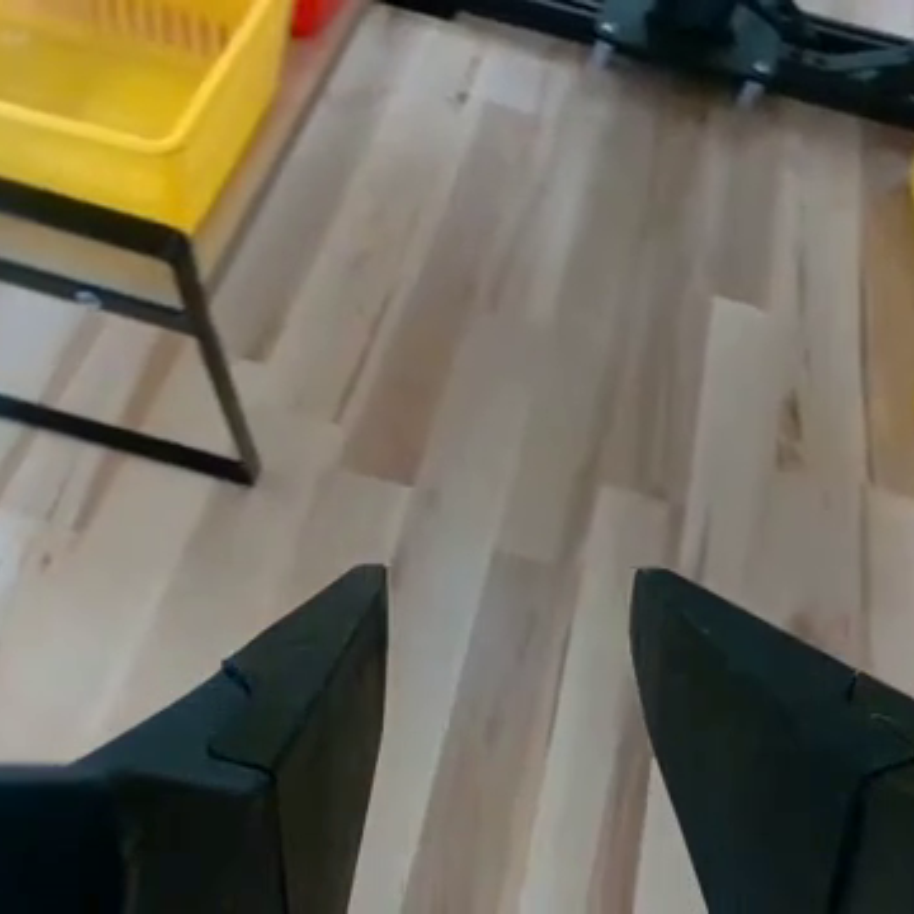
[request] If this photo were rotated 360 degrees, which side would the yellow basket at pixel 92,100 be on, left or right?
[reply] left
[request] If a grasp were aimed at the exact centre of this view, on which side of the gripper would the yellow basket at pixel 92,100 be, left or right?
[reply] left
